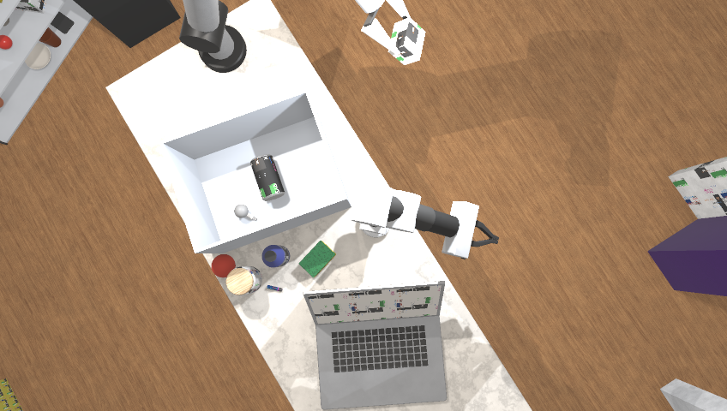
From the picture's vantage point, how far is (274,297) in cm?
144.0

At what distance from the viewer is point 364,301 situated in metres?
1.30

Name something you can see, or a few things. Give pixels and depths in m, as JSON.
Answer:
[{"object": "box", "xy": [407, 40], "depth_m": 1.182}, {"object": "jar", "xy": [243, 280], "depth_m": 1.339}, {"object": "ball", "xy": [223, 265], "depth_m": 1.387}, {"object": "can", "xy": [267, 177], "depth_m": 1.405}]

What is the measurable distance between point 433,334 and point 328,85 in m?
1.38

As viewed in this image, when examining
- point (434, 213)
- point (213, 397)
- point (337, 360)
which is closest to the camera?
point (434, 213)

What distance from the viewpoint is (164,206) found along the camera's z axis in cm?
232.3

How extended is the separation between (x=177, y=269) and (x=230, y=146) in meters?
1.04

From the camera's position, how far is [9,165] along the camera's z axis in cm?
236.4

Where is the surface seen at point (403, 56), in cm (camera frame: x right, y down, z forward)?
(9.6, -36.2, 121.0)

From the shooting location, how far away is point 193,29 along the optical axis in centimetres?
128.6

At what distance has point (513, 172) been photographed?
90.33 inches

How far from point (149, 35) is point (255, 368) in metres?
1.65

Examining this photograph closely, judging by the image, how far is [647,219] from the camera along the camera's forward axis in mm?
2257

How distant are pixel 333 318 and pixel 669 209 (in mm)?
1733

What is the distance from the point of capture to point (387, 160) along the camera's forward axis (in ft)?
7.60

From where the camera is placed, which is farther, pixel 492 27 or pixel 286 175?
pixel 492 27

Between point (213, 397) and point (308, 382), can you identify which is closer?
point (308, 382)

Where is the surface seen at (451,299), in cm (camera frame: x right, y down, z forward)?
(25.0, 26.7, 142.6)
